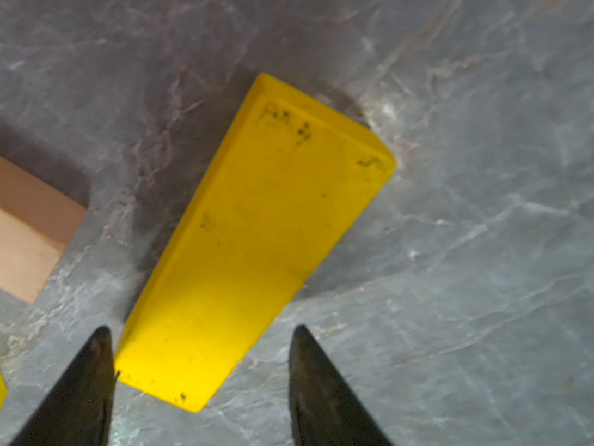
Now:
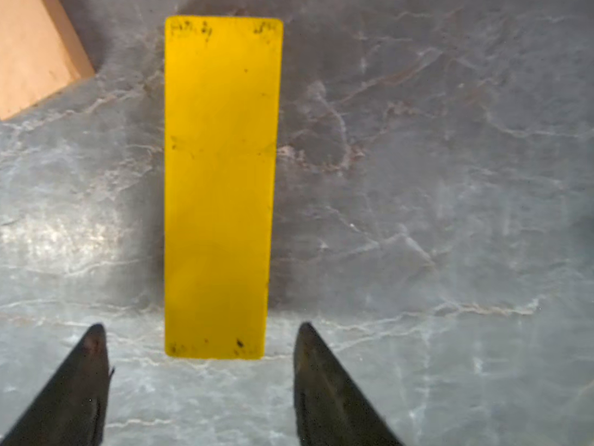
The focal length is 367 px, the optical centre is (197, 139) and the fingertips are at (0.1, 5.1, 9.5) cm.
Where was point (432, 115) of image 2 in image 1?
[502, 52]
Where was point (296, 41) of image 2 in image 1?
[267, 66]
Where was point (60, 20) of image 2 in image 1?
[19, 202]
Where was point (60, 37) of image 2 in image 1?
[27, 224]
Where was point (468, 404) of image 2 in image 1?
out of view
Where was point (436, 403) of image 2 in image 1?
out of view
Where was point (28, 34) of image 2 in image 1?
[2, 234]
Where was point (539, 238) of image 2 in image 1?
out of view
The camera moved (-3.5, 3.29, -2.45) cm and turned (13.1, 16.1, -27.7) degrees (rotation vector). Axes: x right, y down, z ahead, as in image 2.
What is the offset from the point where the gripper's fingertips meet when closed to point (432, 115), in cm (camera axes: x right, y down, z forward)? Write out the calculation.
Same point in image 1: (502, 52)
Lens distortion: small
Without the rotation = (502, 52) rotated by (-13.1, -16.1, 27.7) degrees = (349, 248)
Shift in y = 248 - 115 = 133 px
Pixels from centre = 248 - 139 = 109 px
Depth = (focal length * move down - pixels from centre * move ahead) / shift = (367 * 3.29 - 109 * (-2.45)) / 133 = (1207.43 - (-267.05)) / 133 = 1474.48 / 133 = 11.1 cm
Right of the camera = (x - centre x) * depth / focal length = (432 - 197) * 11.1 / 367 = 7.1 cm
Down from the camera = (y - centre y) * depth / focal length = (115 - 139) * 11.1 / 367 = -0.7 cm
From the fingertips = (right, down, depth) - fingertips = (7.1, -0.7, 11.1) - (0.1, 5.1, 9.5) = (7.0, -5.8, 1.6) cm
Would closing now pinch that exact spot? no
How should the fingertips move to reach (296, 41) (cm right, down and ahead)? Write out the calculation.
Same point in image 1: (267, 66)
Lens distortion: small
Without the rotation = (267, 66) rotated by (-13.1, -16.1, 27.7) degrees = (171, 164)
Shift in x = 171 - 296 = -125 px
Pixels from centre = 171 - 197 = -26 px
Depth = (focal length * move right - pixels from centre * move ahead) / shift = (367 * (-3.5) - (-26) * (-2.45)) / (-125) = (-1284.5 - 63.7) / (-125) = -1348.2 / (-125) = 10.8 cm
Right of the camera ≈ 2.9 cm
Down from the camera ≈ -2.6 cm
From the fingertips = (right, down, depth) - fingertips = (2.9, -2.6, 10.8) - (0.1, 5.1, 9.5) = (2.8, -7.7, 1.3) cm
Would closing now pinch that exact spot? no
